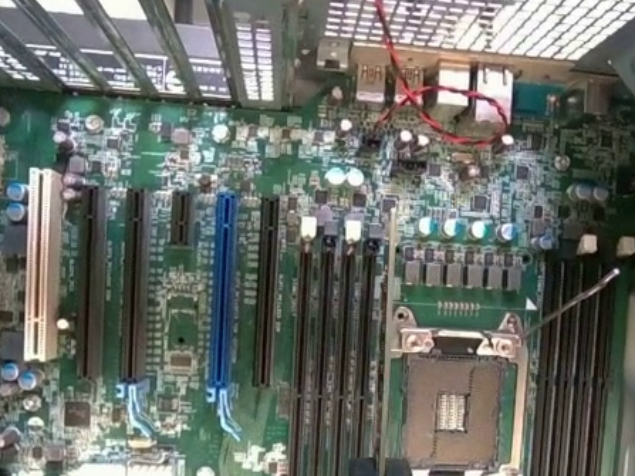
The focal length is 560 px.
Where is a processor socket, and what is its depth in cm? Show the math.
Pixel: (451, 411)
Edge pixels: (451, 464), (456, 359)
Span in the image = √((456 − 451)² + (464 − 359)²) = 105 px
Real span ≈ 5.3 cm
Distance = focal length × real span ÷ span in the image = 560 × 5.3 ÷ 105 = 28.3 cm
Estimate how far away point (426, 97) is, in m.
0.259
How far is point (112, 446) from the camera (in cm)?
26.6
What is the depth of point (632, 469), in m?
0.284
